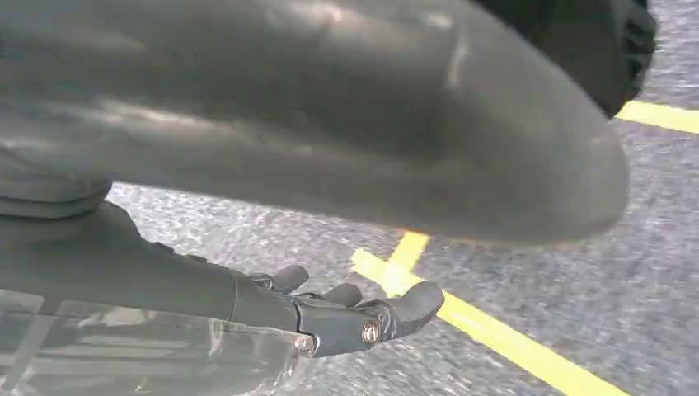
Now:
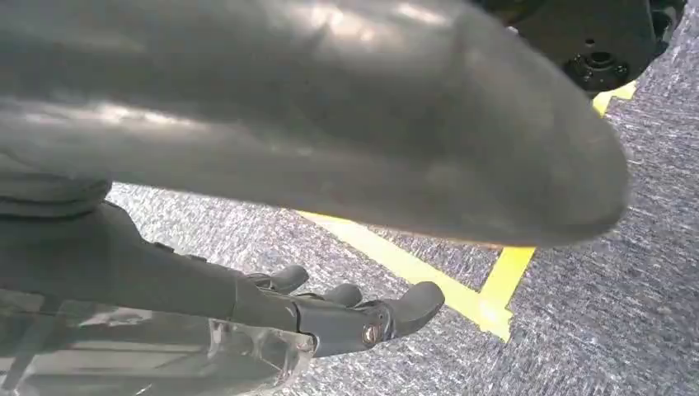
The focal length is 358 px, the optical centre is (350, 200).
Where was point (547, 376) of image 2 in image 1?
out of view
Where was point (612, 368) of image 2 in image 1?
out of view
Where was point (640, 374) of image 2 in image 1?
out of view
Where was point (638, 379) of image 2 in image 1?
out of view
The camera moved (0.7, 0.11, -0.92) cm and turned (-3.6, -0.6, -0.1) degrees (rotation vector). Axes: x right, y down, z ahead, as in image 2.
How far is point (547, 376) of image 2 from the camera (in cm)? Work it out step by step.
Match in image 1: out of view, so can't triangulate
Depth ~ 48.5 cm
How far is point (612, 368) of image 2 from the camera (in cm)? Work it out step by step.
Match in image 1: out of view, so can't triangulate
Depth ~ 46.1 cm
